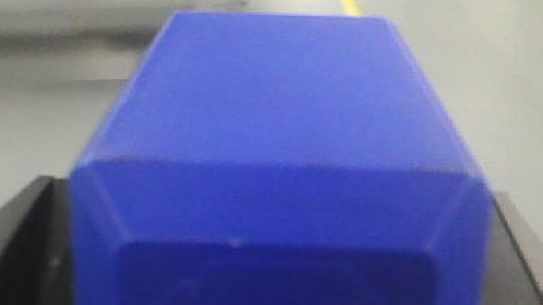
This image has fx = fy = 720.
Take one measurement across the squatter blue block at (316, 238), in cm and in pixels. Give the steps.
Real size: about 4.5 cm
Opposite edges: (71, 233), (488, 242)
Apparent size = sqrt((488 - 71)^2 + (242 - 233)^2) = 417 px
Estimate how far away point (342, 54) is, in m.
0.110
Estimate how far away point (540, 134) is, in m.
2.117
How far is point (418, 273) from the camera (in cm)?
7.0
